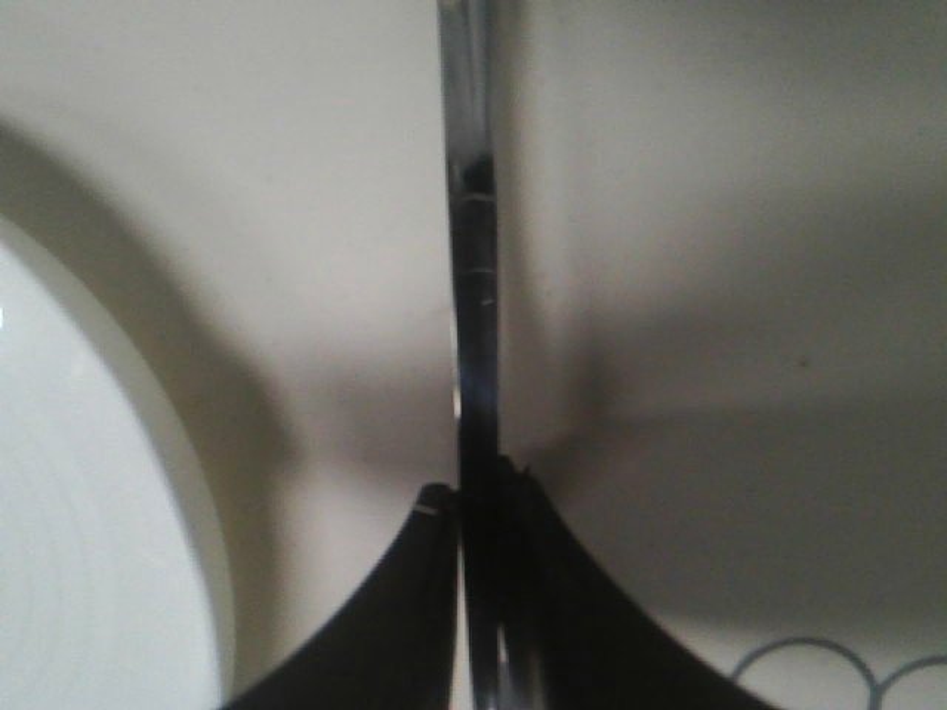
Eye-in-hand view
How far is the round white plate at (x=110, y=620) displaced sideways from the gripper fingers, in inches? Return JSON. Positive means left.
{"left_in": 3.0}
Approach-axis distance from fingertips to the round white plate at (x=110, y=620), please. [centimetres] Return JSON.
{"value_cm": 2.3}
